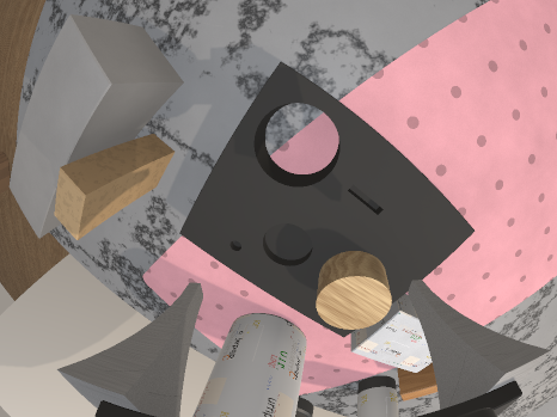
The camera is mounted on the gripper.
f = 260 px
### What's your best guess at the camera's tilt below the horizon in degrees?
63

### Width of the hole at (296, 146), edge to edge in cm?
4.4

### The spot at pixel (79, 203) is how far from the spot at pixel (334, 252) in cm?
13.9

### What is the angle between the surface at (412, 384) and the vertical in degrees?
1

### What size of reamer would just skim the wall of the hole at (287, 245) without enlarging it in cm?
3.0

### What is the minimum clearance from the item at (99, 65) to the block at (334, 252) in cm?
5.2

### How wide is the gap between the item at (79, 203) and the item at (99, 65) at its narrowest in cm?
0.9

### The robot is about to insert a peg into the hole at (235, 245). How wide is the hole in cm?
0.8

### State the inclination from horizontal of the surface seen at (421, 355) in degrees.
0

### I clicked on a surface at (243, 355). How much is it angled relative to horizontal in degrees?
90

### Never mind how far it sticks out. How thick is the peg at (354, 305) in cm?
4.3

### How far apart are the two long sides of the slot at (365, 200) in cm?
0.5

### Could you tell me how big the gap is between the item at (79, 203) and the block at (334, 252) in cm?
3.5

